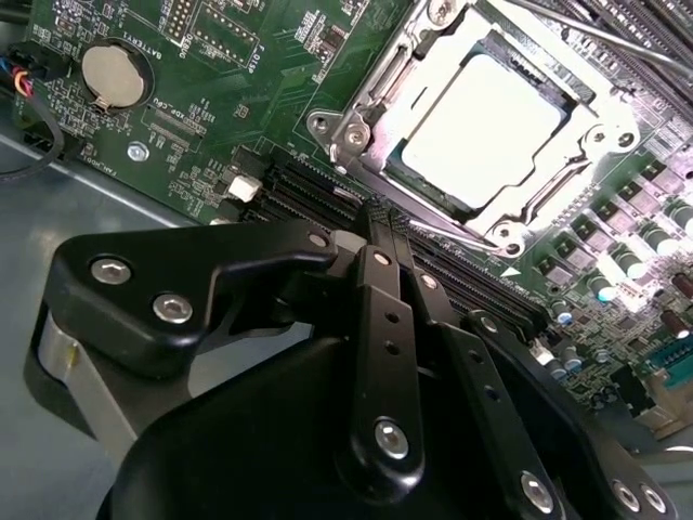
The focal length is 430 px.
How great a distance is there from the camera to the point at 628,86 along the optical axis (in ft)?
0.463

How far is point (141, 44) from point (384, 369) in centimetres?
13.3

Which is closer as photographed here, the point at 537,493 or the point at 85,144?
the point at 537,493

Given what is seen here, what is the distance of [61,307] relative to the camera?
0.070 meters

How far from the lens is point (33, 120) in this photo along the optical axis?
0.154 meters

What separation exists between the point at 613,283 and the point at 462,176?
0.296ft

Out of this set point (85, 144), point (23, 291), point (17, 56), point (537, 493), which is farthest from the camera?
point (23, 291)

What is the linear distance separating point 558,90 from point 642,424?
6.51 inches

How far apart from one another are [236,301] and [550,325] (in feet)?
0.484

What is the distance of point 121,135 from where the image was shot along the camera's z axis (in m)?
0.158

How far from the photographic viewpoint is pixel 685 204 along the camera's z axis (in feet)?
0.540

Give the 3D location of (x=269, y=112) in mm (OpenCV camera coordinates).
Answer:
(-27, -51, 151)

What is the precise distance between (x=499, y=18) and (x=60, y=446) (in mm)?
309

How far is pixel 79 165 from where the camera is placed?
0.163 m

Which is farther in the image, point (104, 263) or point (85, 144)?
point (85, 144)

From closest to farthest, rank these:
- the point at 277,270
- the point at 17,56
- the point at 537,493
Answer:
the point at 537,493, the point at 277,270, the point at 17,56

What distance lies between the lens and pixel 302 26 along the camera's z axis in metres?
0.136

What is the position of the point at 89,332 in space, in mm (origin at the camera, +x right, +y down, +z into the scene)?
(-41, 12, 69)

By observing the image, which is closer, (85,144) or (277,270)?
(277,270)

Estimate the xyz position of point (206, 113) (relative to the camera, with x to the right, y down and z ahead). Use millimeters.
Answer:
(-49, -51, 152)

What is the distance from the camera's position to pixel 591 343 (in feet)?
0.685

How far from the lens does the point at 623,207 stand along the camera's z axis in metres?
0.165
